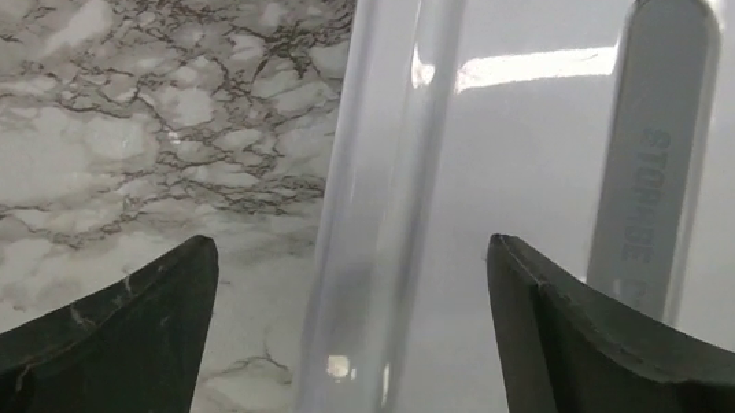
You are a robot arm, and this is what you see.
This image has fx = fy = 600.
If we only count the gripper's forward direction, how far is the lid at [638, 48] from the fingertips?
The lid at [638, 48]: 80 mm.
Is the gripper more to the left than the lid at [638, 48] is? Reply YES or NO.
YES
